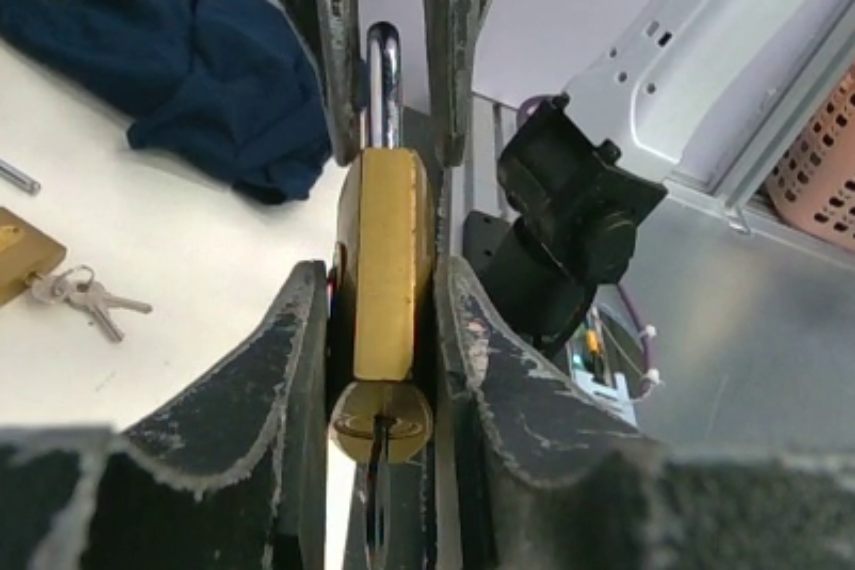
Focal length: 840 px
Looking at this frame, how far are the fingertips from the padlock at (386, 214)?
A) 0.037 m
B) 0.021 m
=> B
